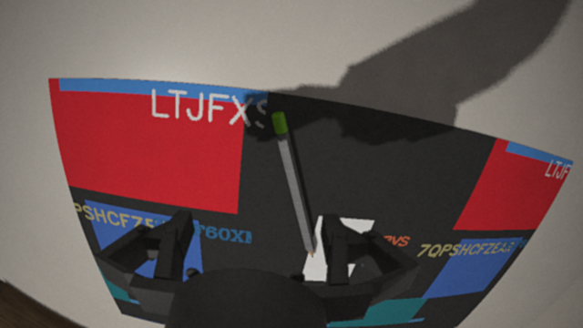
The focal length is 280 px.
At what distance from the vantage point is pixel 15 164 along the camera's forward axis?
7.30 inches

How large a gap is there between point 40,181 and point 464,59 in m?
0.382

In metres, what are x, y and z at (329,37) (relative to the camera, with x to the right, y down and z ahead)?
(0.023, -0.076, 0.155)

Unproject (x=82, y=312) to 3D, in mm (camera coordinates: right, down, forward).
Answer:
(-339, 242, 316)

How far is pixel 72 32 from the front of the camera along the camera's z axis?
0.139 meters

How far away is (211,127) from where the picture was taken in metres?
0.179

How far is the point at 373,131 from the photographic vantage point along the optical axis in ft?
0.605

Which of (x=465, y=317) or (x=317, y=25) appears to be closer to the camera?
(x=317, y=25)

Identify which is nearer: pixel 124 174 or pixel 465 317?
pixel 124 174

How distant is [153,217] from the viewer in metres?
0.215

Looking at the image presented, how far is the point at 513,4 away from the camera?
0.446 feet

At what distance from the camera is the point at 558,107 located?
0.573ft

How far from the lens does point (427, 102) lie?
0.175m

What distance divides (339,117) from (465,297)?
33.0cm

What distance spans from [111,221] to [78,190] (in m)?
0.043

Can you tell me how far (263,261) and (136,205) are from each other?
123 mm
